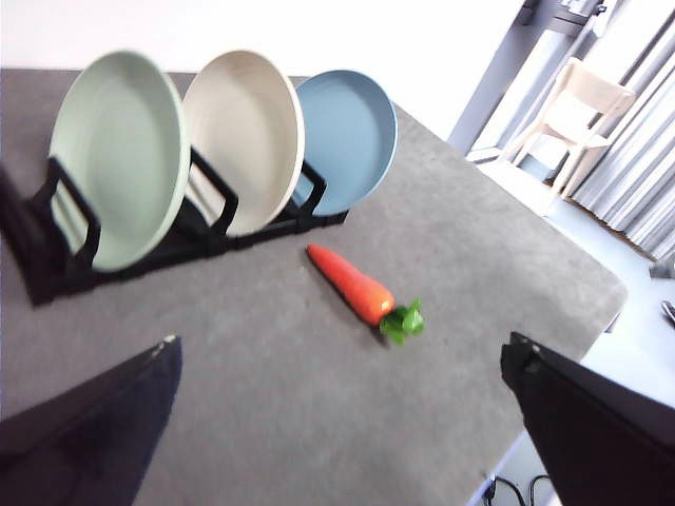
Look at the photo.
[request] Which side, right or left, should the arm veer to deliberately nudge the plate at [120, 141]?
[reply] left
[request] To remove the plate at [120, 141] from the shot by discarding one half, right or left, which half goes?
[reply] left
[request] The rack at [55, 271] would linger in the frame longest under a pan in which direction, right or left?
[reply] left
